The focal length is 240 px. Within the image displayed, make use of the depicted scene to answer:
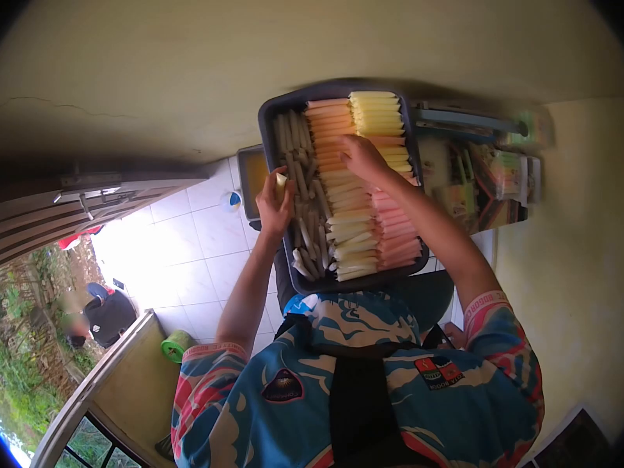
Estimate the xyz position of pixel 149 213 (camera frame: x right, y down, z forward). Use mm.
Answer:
(-1085, -138, 1331)

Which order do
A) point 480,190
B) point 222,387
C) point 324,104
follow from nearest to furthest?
point 222,387
point 324,104
point 480,190

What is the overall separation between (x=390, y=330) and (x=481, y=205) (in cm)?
63.4

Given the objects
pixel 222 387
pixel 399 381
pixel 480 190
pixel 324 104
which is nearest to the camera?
pixel 399 381

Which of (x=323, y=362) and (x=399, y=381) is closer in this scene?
(x=399, y=381)

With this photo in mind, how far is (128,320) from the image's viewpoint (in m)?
1.663

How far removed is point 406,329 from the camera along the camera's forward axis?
0.460 meters

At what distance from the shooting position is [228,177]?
131.9 cm

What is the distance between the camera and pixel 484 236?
1168mm

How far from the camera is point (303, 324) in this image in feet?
1.397

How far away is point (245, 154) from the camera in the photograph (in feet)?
4.013

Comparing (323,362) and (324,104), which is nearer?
(323,362)

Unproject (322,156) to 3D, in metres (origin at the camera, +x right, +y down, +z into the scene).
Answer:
(0.026, -0.199, 0.596)

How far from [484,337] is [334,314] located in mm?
274

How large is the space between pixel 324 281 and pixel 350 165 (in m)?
0.303

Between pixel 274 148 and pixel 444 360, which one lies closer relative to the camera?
pixel 444 360

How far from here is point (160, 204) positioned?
1329 mm

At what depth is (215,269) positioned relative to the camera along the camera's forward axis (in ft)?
4.719

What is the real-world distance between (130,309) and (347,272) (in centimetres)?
225.1

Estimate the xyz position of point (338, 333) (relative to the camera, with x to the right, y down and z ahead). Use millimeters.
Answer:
(43, 163, 370)

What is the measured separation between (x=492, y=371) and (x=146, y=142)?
3.280 ft

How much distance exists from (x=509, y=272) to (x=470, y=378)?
1.425m

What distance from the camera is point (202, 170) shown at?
1.203m
